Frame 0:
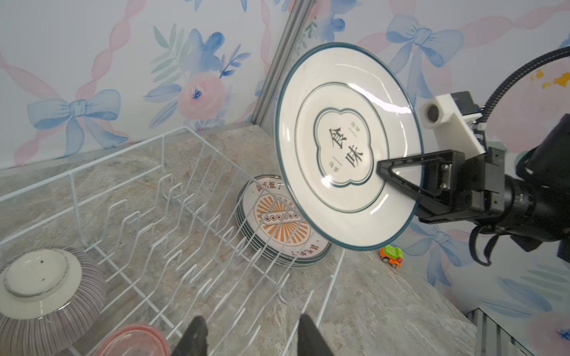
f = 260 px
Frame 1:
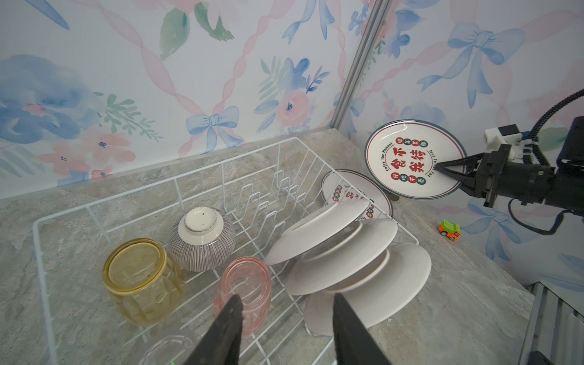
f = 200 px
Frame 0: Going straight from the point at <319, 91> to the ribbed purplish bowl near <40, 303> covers 33 centimetres.
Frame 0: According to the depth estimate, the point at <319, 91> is 27 centimetres from the camera.
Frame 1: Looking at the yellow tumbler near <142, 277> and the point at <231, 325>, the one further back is the yellow tumbler near <142, 277>.
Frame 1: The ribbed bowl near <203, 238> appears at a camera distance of 32 centimetres.
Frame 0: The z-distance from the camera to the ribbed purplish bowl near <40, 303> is 21 centimetres.
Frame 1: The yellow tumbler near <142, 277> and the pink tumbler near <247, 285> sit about 12 centimetres from each other.
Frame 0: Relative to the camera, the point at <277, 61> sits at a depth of 74 centimetres.
